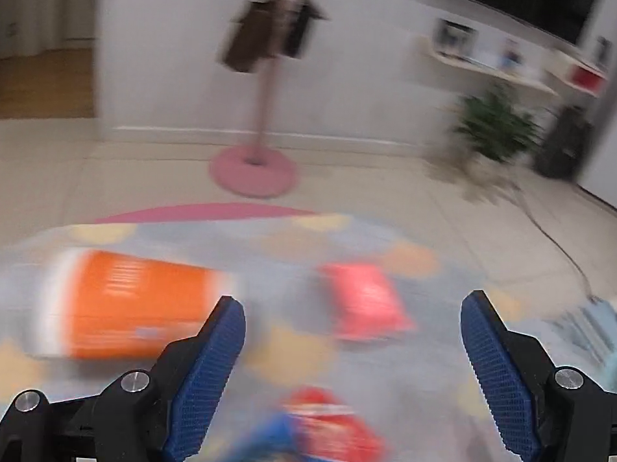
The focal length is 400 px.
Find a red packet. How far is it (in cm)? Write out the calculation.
Pixel: (368, 310)
Endpoints: (358, 262), (376, 337)
Size in the image = sqrt((376 - 358)^2 + (337 - 262)^2) = 77 px
True size: about 5.8 cm
Distance from the camera = focal length * true size / size in the image = 400 * 5.8 / 77 = 30.1 cm
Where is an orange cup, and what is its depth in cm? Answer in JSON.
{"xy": [128, 313], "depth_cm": 18.9}
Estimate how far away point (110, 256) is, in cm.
22.0
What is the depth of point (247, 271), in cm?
30.1
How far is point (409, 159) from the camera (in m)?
2.108
